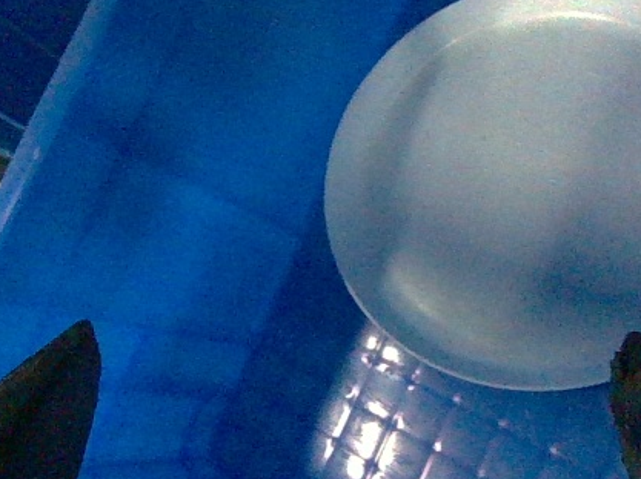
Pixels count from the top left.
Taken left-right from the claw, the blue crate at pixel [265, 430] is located 2.8 cm to the left.
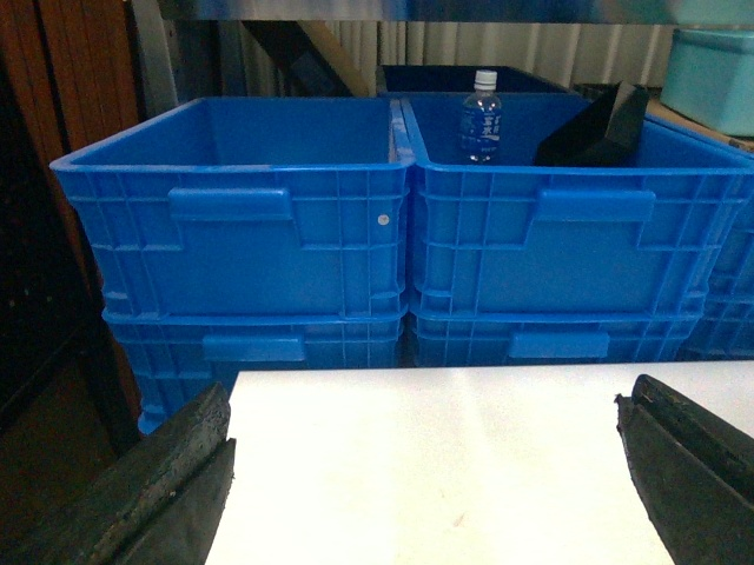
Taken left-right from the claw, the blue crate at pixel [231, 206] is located 13.8 cm to the left.
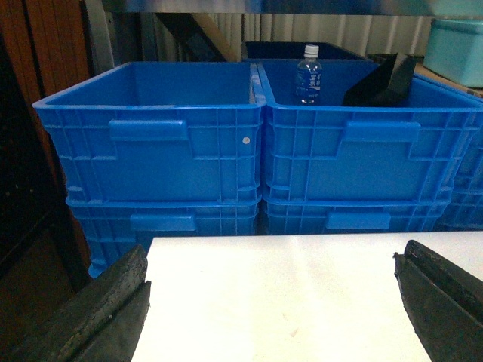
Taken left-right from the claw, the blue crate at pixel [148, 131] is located 13.8 cm to the left.
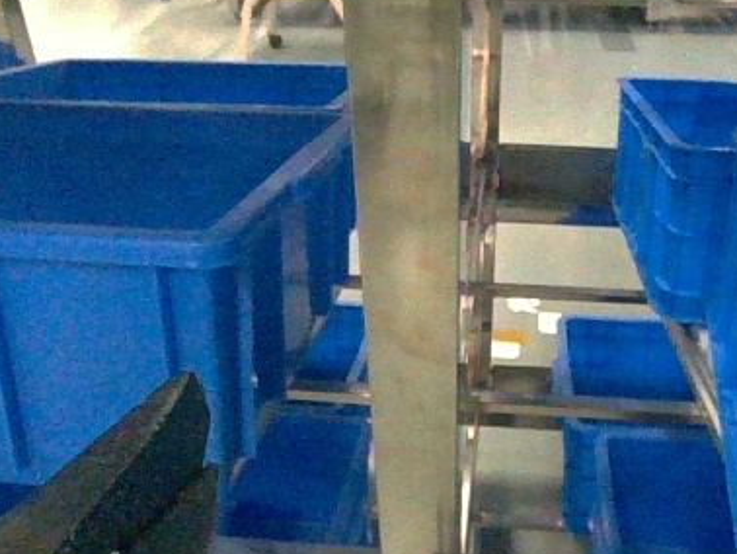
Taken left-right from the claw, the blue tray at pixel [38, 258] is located 22.8 cm to the left.
